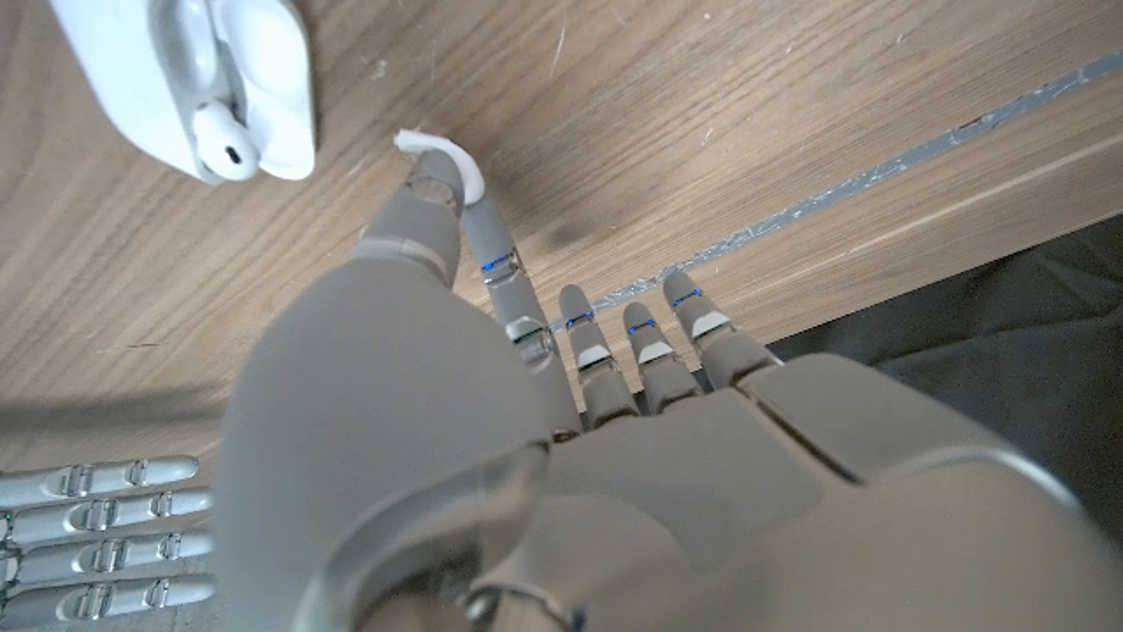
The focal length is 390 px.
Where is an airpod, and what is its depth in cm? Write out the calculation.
Pixel: (228, 151)
Edges: (202, 161), (243, 126)
Apparent size = √((243 − 202)² + (161 − 126)²) = 54 px
True size ≈ 1.7 cm
Distance = focal length × true size ÷ apparent size = 390 × 1.7 ÷ 54 = 12.3 cm
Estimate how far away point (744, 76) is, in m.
0.17
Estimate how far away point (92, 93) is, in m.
0.12
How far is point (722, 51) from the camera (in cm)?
15.5
